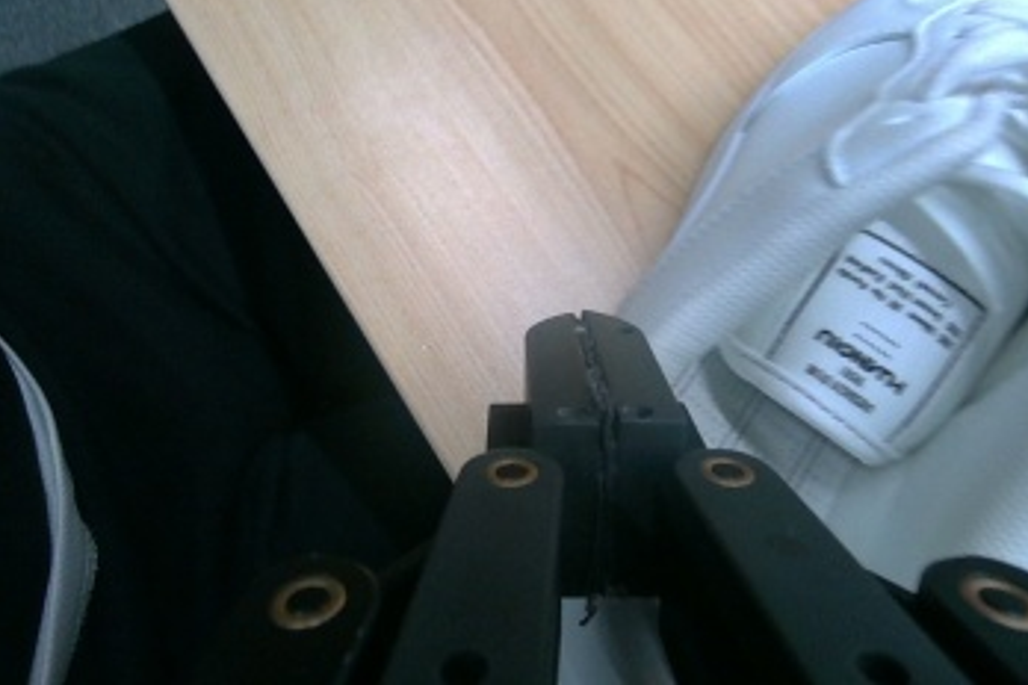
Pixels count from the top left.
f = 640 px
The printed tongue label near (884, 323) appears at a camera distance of 0.17 m.
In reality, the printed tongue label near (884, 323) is 0.04 m wide.
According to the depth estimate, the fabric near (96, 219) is 0.26 m from the camera.
